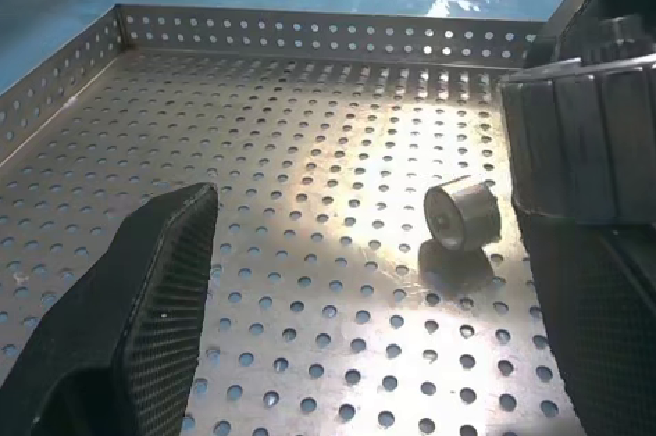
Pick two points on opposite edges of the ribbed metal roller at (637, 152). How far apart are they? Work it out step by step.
Real size ≈ 2.3 cm
Edge pixels: (625, 60), (646, 221)
Size in pixels = √((646 − 625)² + (221 − 60)²) = 162 px
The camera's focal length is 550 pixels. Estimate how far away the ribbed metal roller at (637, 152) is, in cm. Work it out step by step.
Depth = focal length × real size ÷ size in pixels = 550 × 2.3 ÷ 162 = 7.8 cm
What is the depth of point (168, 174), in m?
0.318
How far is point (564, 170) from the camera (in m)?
0.081
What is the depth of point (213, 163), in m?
0.327
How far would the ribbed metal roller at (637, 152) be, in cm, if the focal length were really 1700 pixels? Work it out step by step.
Depth = focal length × real size ÷ size in pixels = 1700 × 2.3 ÷ 162 = 24.1 cm
